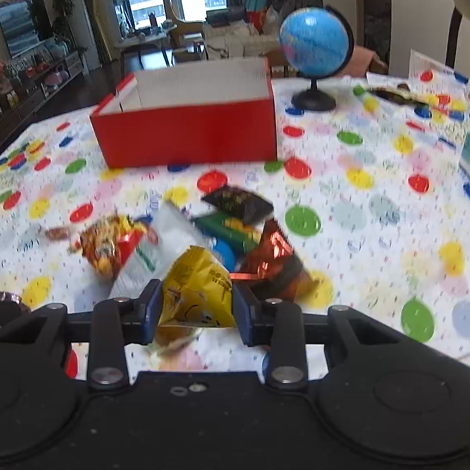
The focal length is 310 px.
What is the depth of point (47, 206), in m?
0.46
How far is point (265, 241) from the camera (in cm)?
27.1
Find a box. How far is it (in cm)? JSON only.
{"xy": [192, 113], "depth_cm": 40.3}
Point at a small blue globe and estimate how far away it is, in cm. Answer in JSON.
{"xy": [313, 35], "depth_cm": 44.2}
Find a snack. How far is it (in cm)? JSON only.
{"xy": [245, 205], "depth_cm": 33.9}
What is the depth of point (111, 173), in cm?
49.5
